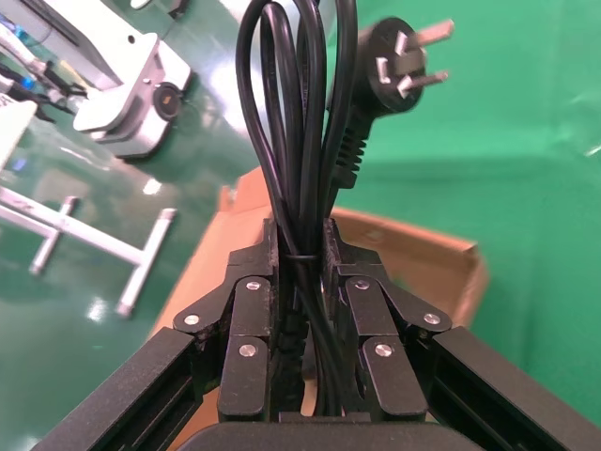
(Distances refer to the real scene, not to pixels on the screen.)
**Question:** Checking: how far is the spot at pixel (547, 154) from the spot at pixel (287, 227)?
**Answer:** Straight line: 26.2 cm.

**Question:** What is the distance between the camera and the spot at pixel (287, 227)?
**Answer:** 15.2 cm from the camera.

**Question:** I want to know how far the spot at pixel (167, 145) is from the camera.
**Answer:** Its depth is about 212.5 cm.

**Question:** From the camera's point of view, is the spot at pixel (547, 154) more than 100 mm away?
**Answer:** Yes

